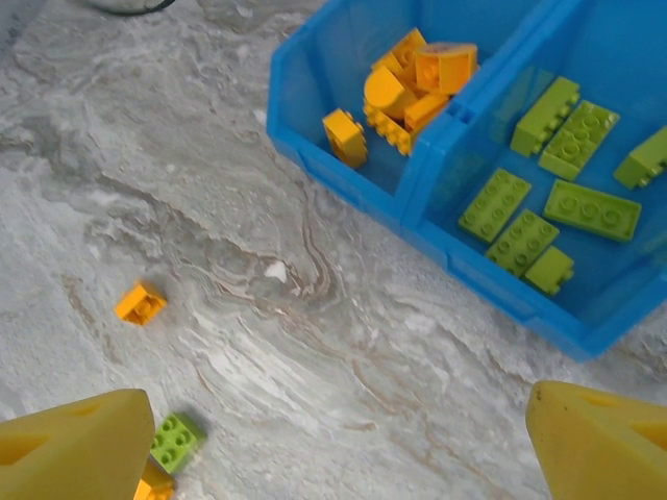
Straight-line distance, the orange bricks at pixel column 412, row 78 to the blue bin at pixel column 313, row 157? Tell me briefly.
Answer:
Best guess: 132 millimetres.
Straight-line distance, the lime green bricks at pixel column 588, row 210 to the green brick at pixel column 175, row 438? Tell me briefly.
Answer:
Best guess: 371 millimetres.
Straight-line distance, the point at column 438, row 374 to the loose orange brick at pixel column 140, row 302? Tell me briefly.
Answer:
Best guess: 259 millimetres.
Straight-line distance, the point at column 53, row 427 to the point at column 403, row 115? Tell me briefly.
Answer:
Best guess: 357 millimetres.
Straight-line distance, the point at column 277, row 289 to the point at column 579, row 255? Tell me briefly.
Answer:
Best guess: 251 millimetres.
